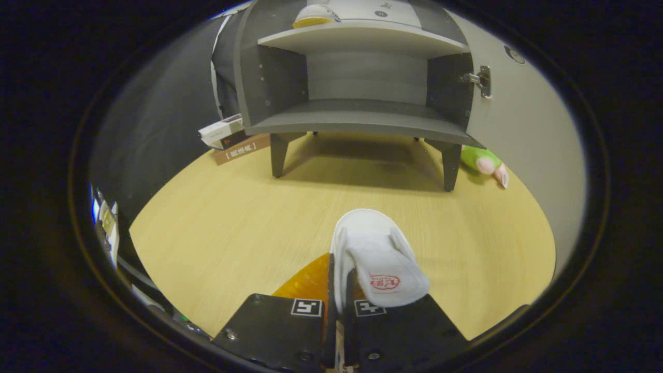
Q: Which one is deeper in the image, the spot at pixel (275, 280) or the spot at pixel (390, 198)?
Options: the spot at pixel (390, 198) | the spot at pixel (275, 280)
A: the spot at pixel (390, 198)
Q: Determine whether the spot at pixel (243, 150) is positioned at a distance of less than 95 cm from the camera.
Options: No | Yes
A: Yes
Q: What's the as-the-crow-flies distance from the spot at pixel (225, 290) to the spot at pixel (417, 242)?
Options: 25.6 cm | 12.1 cm | 5.7 cm | 2.7 cm
A: 25.6 cm
Q: I want to know how far the spot at pixel (417, 242) is from the camera.
Options: 19.2 cm | 38.9 cm
A: 19.2 cm
Q: From where the camera sits, does the spot at pixel (236, 238) lie nearer than the spot at pixel (225, 290)?
Options: Yes | No
A: No
Q: Could you check if the spot at pixel (228, 127) is closer to the camera than 10 cm?
Options: No | Yes
A: No
Q: What's the spatial distance between the spot at pixel (275, 280) and the spot at pixel (228, 127)?
Options: 23.7 cm | 44.2 cm
A: 44.2 cm
